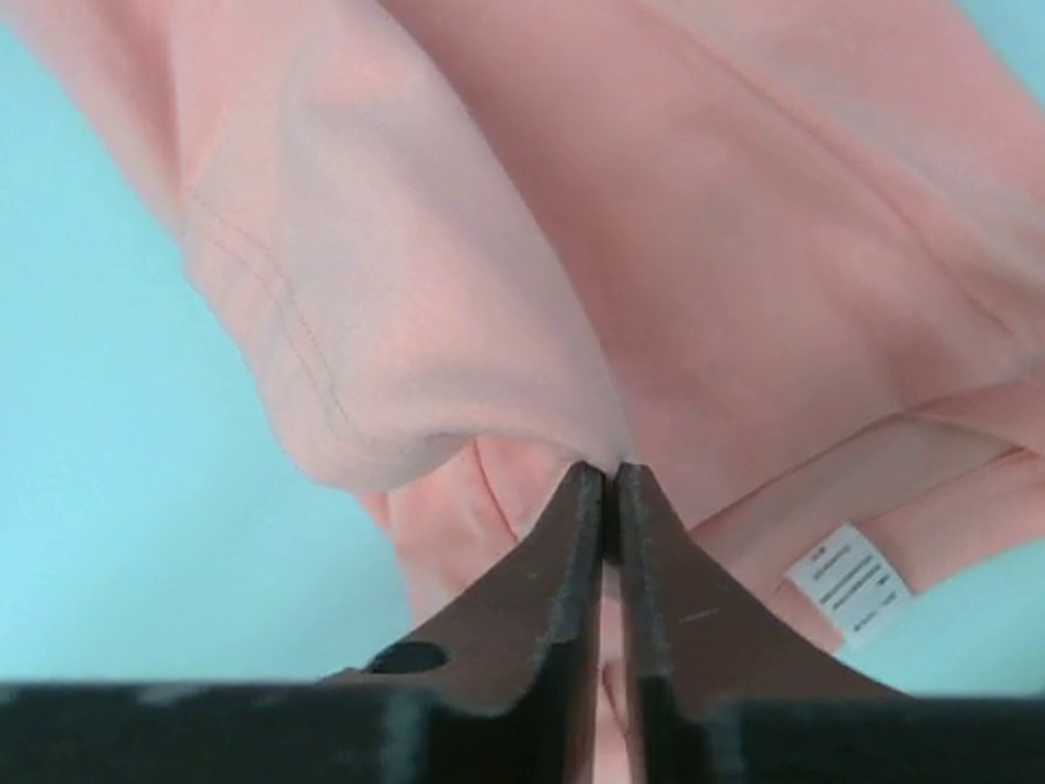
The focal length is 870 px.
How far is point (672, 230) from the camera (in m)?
0.265
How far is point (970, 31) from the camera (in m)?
0.267
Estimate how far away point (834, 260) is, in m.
0.268
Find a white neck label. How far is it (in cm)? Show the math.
Location: (853, 582)
Edges: (817, 546), (885, 622)
Apparent span = sqrt((885 - 817)**2 + (622 - 546)**2) = 102 px
Physical span ~ 3.2 cm
Depth = focal length * physical span / apparent span = 870 * 3.2 / 102 = 27.3 cm
